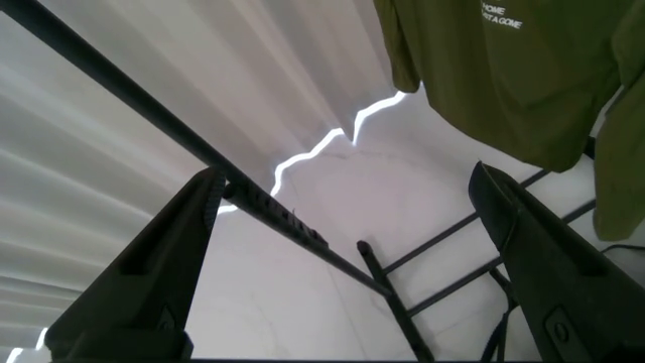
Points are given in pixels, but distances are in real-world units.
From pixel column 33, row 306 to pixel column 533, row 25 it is 6.2ft.
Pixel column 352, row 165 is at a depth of 4.3ft.
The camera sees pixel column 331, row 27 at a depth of 3.4ft.
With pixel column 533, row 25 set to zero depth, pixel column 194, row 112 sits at 2.4ft.
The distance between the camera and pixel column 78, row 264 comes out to 4.3ft.
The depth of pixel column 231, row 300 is 4.1ft.
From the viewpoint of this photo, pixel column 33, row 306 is 4.4ft away.
